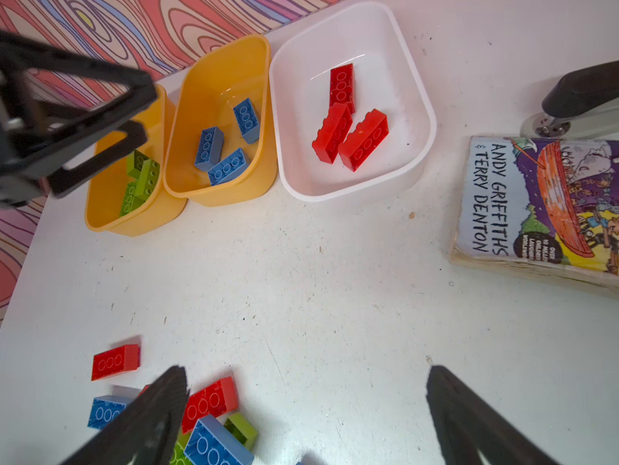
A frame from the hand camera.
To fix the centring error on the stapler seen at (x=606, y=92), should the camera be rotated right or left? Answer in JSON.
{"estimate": "right"}

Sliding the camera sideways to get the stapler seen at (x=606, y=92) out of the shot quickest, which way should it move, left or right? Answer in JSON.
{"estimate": "left"}

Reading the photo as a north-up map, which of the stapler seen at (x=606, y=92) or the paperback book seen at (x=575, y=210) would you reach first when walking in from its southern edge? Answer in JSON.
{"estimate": "the paperback book"}

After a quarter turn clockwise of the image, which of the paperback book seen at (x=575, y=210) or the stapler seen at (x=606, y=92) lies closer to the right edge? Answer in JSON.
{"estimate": "the stapler"}

